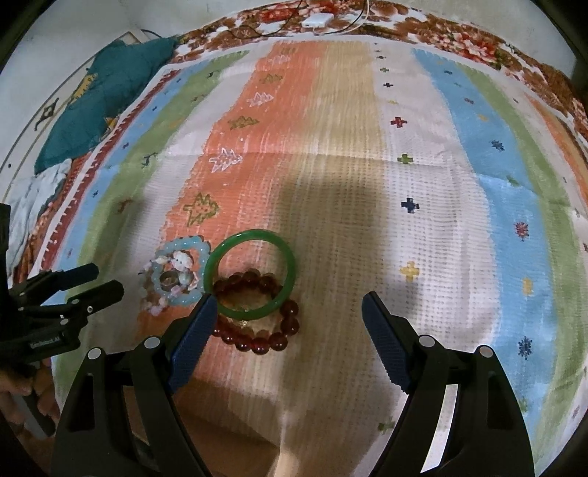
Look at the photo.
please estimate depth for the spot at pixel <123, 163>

29.2 cm.

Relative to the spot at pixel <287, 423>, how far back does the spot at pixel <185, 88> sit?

24.5 cm.

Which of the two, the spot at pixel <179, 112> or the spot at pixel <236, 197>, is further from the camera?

The spot at pixel <179, 112>.

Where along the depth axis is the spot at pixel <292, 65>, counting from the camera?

32.2 cm.

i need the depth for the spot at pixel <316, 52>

33.5 cm.

